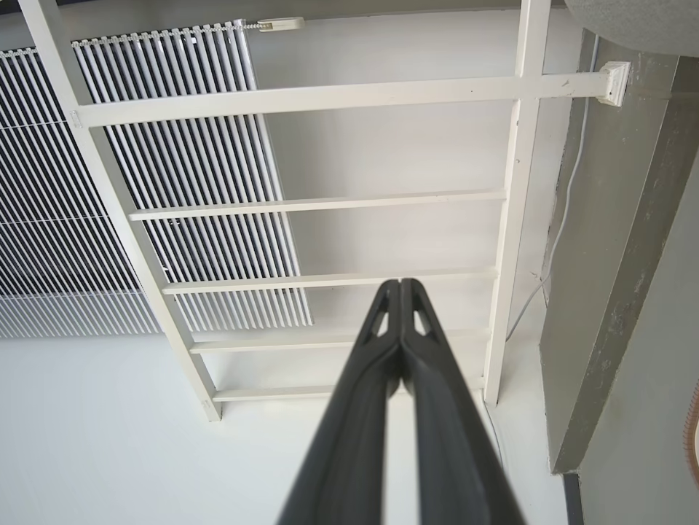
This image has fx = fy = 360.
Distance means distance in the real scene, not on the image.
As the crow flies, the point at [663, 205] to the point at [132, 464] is 60.0 inches.
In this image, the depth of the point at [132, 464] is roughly 45.3 inches.
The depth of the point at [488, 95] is 24.4 inches.
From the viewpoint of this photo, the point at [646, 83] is 20.1 inches away.
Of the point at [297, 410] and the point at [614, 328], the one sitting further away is the point at [297, 410].
